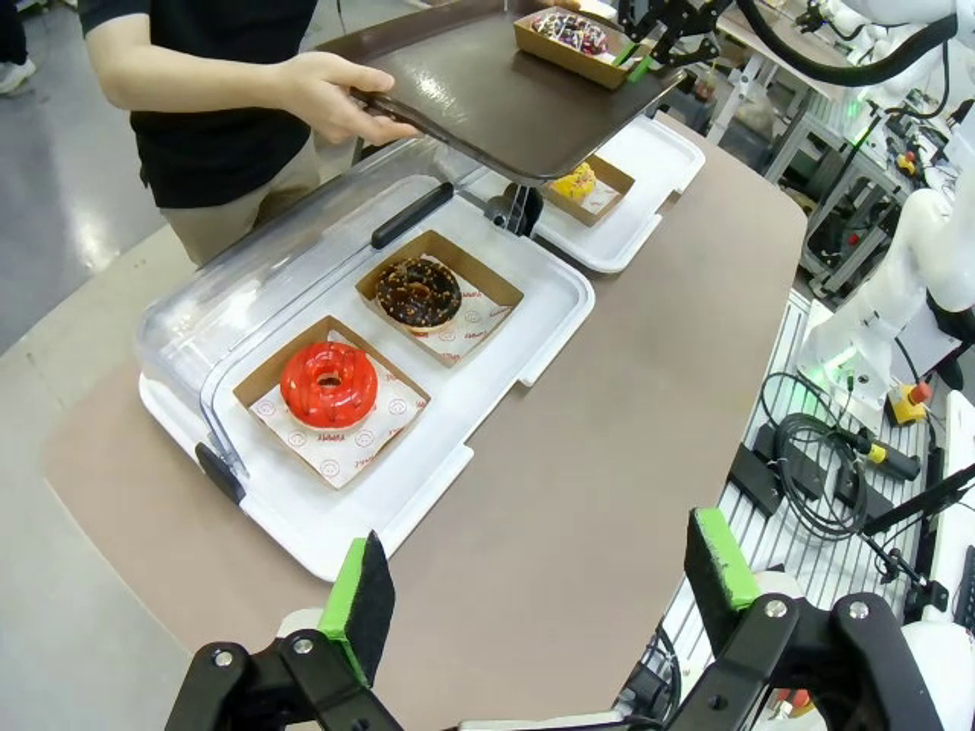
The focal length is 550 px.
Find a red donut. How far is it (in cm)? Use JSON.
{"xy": [329, 384], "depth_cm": 51.2}
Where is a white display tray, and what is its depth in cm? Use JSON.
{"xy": [313, 518], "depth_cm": 45.9}
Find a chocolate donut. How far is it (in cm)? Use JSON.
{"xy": [418, 290], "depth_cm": 59.5}
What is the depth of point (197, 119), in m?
0.588
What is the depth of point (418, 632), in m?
0.440
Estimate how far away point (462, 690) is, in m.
0.421
